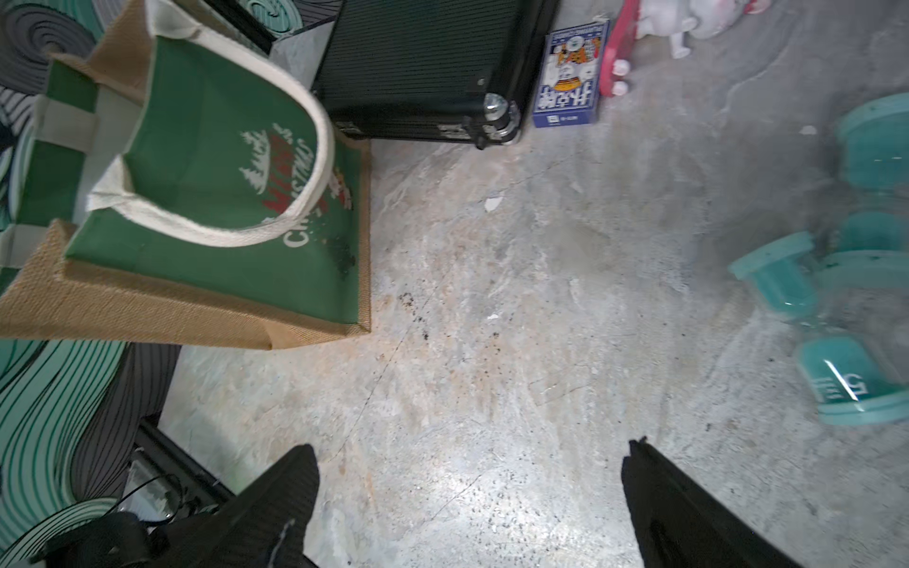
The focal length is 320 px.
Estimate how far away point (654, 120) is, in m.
0.29
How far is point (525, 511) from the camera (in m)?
0.27
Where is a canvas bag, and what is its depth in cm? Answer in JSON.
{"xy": [279, 292], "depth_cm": 30.0}
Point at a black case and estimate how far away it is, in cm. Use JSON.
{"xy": [427, 72], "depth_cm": 34.1}
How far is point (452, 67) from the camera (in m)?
0.33
